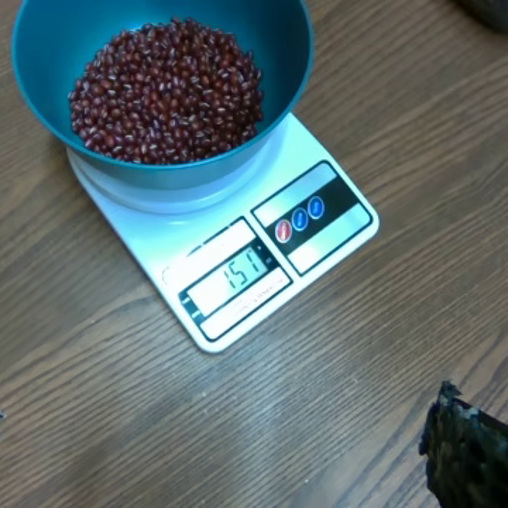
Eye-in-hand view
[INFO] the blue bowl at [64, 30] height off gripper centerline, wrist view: up by 7.3 centimetres
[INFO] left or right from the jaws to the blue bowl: left
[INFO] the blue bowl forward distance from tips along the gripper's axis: 25.0 centimetres
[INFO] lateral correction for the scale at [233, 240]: right
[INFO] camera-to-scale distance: 30.3 centimetres
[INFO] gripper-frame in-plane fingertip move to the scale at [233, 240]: right by 1.4 centimetres, down by 5.2 centimetres
